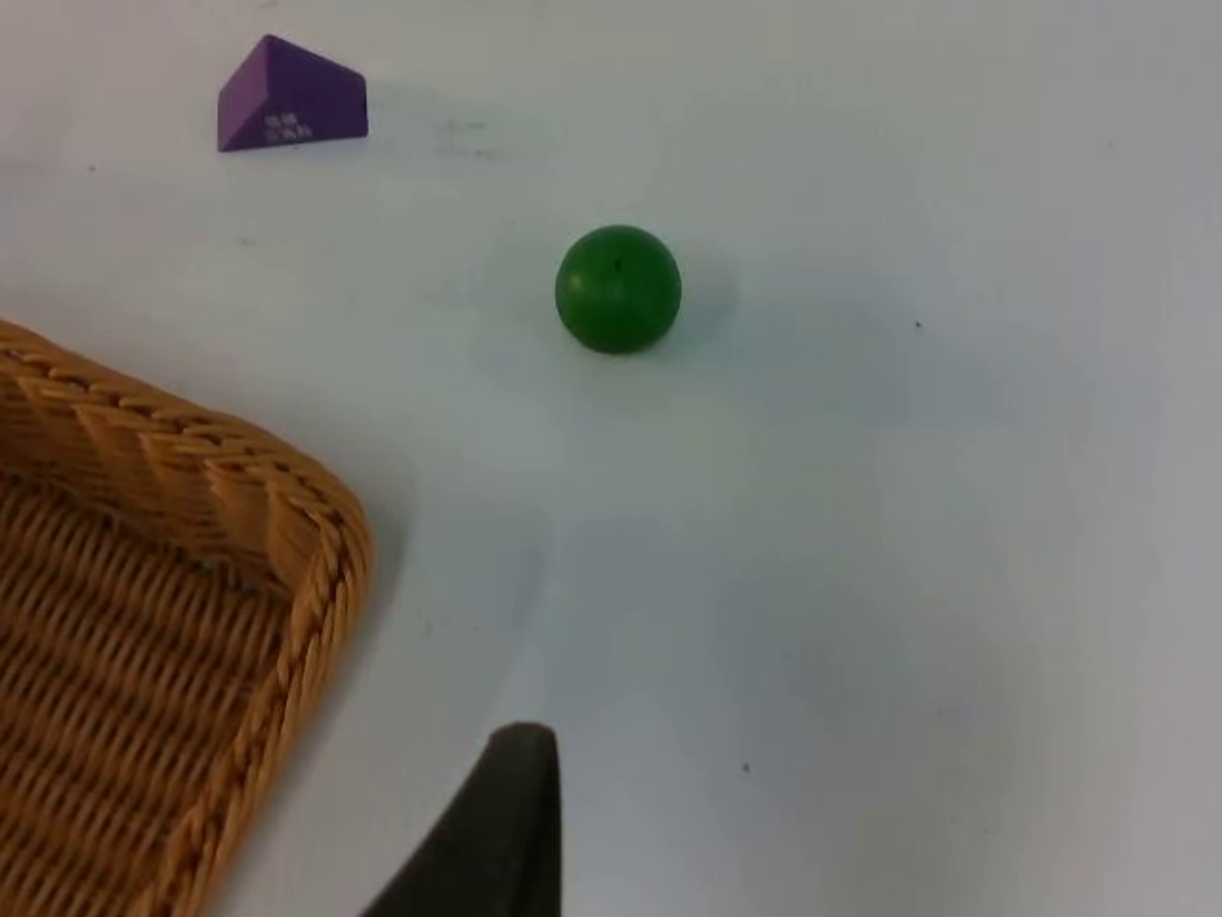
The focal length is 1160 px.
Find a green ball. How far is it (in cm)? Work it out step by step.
Position in the image: (617, 281)
Edge pixels: (618, 226), (618, 352)
Apparent size = 352 − 226 = 126 px
Physical size ≈ 4.3 cm
Distance from the camera = focal length × physical size / apparent size = 1160 × 4.3 / 126 = 39.6 cm
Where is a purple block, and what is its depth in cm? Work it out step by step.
Position in the image: (287, 96)
Edge pixels: (219, 95), (364, 82)
Apparent size = √((364 − 219)² + (95 − 82)²) = 146 px
Physical size ≈ 5.6 cm
Distance from the camera = focal length × physical size / apparent size = 1160 × 5.6 / 146 = 44.5 cm
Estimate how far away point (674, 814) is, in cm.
36.3
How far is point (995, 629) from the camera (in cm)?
37.9
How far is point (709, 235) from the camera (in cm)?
43.8
